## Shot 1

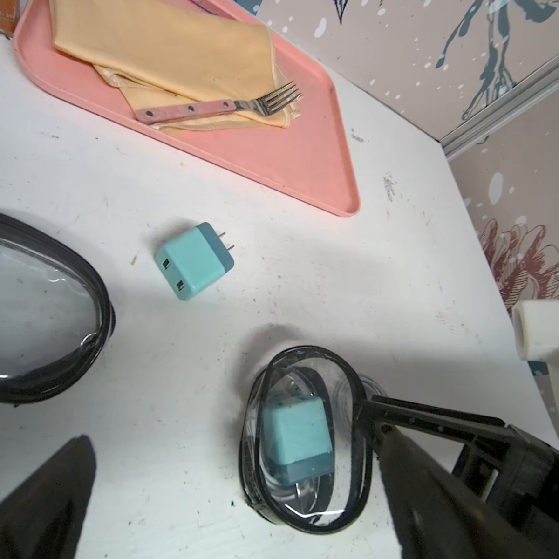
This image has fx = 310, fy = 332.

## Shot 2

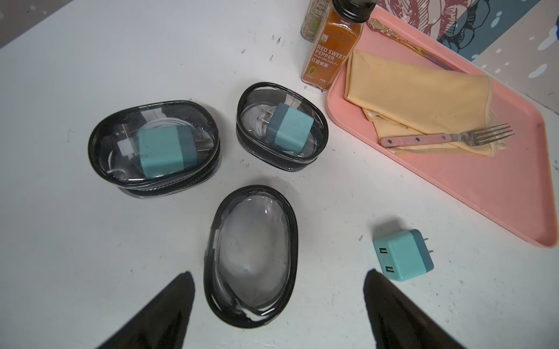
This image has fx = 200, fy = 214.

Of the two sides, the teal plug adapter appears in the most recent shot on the right.
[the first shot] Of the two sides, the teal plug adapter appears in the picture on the left.
